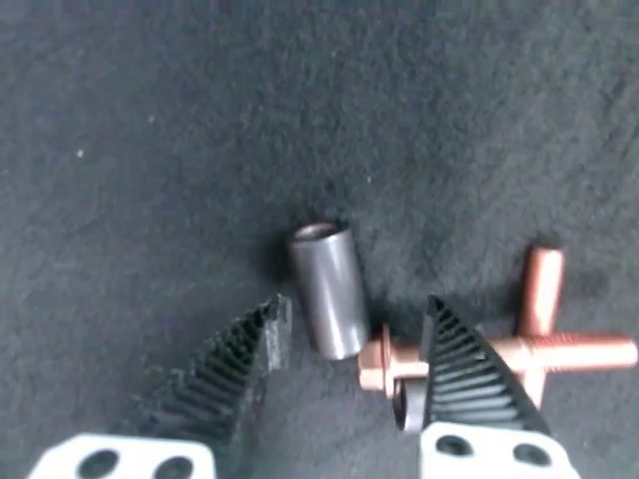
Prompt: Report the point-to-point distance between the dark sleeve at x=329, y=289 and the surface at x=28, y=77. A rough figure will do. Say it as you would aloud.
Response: Four inches

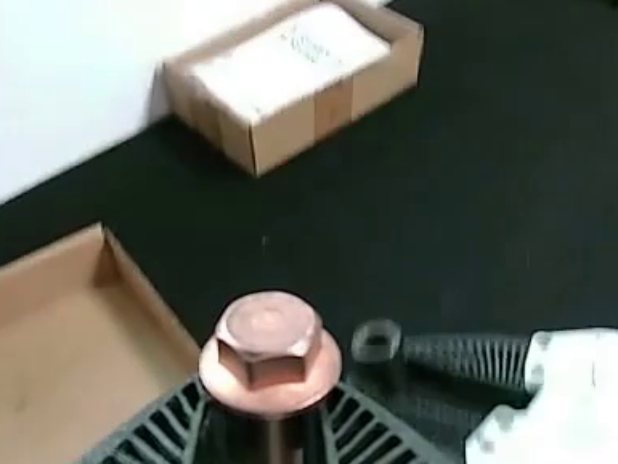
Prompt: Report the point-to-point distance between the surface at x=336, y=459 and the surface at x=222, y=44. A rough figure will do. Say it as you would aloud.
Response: Twenty-two inches

